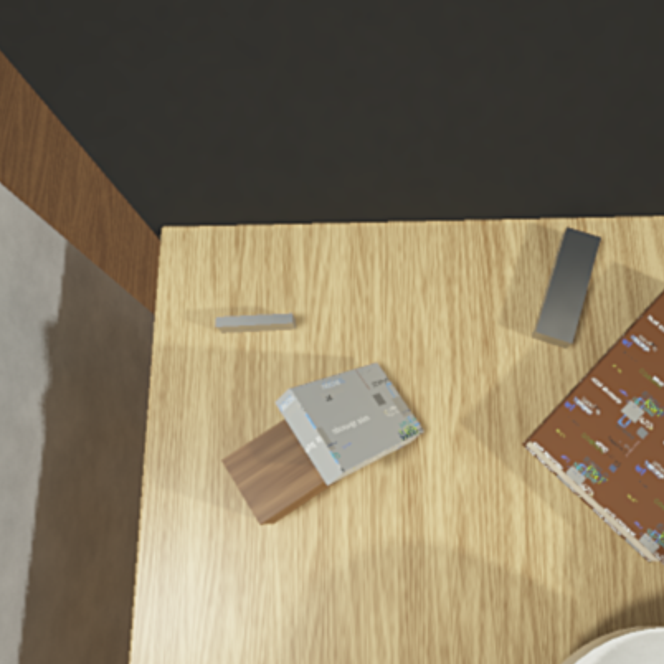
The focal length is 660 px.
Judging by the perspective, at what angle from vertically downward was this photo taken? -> 17 deg
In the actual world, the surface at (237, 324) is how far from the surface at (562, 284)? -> 26 cm
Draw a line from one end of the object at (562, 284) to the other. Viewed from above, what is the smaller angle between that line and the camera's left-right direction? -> 70 deg
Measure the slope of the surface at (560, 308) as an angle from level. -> 0 deg
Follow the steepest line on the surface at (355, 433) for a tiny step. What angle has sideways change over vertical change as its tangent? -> 40 deg
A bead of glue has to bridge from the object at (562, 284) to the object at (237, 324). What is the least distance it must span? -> 19 cm
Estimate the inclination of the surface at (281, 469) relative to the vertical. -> 90 deg
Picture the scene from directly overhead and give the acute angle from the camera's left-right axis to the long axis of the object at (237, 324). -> 1 deg
